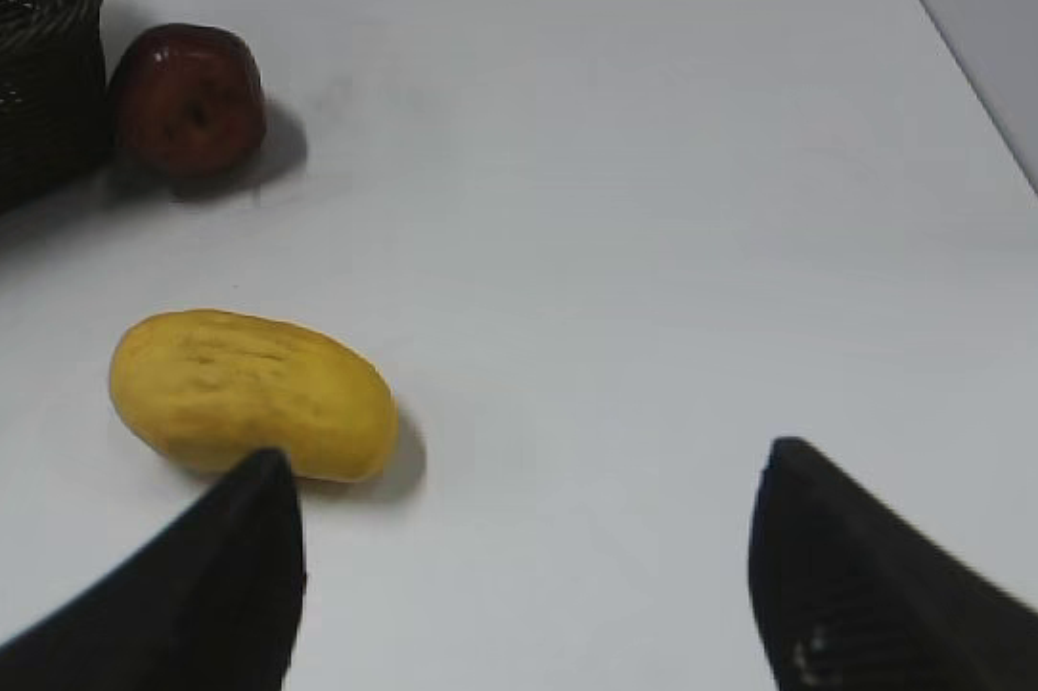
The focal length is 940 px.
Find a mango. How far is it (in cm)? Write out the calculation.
Location: (211, 385)
Edges: (109, 383), (395, 404)
Span in the image = √((395 - 109)² + (404 - 383)²) = 287 px
Actual span ≈ 10.6 cm
Distance from the camera = focal length × actual span / span in the image = 940 × 10.6 / 287 = 34.7 cm
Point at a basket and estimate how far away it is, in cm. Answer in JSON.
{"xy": [14, 73], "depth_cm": 40.2}
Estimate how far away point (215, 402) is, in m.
0.34
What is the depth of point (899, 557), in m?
0.09
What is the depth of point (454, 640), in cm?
33.0
